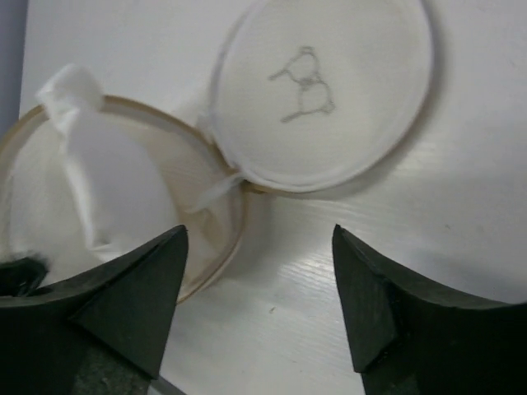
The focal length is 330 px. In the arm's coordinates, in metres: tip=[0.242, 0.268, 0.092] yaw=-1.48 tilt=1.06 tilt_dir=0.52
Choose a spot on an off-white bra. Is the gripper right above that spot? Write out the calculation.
Off-white bra: at (107, 185)
Spot straight below the gripper: (339, 227)
Error right in the picture ≈ -0.077 m
Error up in the picture ≈ 0.025 m
Picture right, in the arm's axes = (cos(yaw), sin(yaw)) = (cos(-1.48), sin(-1.48)) = (0.091, -0.996)
Picture up, in the arm's axes = (-sin(yaw), cos(yaw)) = (0.996, 0.091)
Move = error right * picture right + error up * picture up = -0.077 * (0.091, -0.996) + 0.025 * (0.996, 0.091) = (0.018, 0.079) m
Target = tip + move = (0.242, 0.268) + (0.018, 0.079) = (0.260, 0.347) m
Distance to move = sqrt(0.018^2 + 0.079^2) = 0.081 m
Lined up (within 0.02 m)? 0.081 >= 0.02, so no
